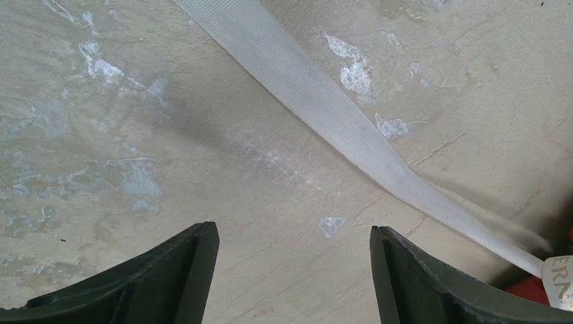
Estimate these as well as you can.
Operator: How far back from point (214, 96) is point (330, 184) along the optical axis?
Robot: 0.033 m
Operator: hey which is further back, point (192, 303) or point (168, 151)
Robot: point (168, 151)
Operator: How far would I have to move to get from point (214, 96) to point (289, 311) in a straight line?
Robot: 0.165 m
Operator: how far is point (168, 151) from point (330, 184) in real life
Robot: 0.088 m
